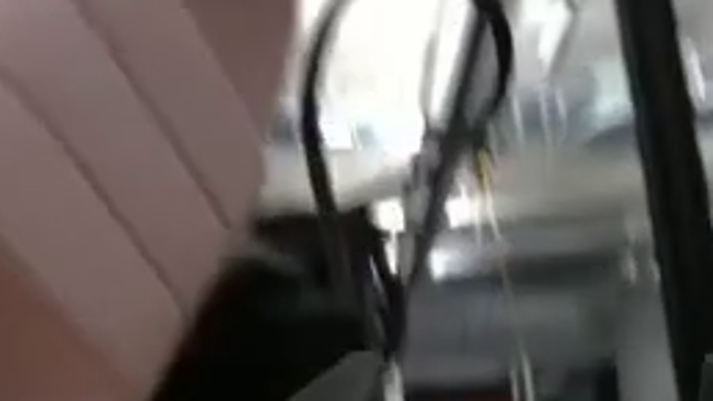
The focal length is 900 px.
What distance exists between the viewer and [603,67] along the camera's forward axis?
3558mm

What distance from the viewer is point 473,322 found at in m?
4.30

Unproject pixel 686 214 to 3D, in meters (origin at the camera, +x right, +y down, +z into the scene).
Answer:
(0.228, 0.009, 0.594)

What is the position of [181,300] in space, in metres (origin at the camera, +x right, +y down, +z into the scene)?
(-0.040, 0.023, 0.215)

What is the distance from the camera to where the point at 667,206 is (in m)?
0.60

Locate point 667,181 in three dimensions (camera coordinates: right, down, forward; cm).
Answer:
(21.8, -1.4, 60.6)

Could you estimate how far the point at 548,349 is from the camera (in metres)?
4.20

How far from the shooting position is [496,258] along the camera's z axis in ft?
14.40

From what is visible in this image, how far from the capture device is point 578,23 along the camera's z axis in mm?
3343

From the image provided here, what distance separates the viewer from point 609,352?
4.15m

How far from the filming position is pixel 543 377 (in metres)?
4.16

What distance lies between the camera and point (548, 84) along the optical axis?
12.063ft
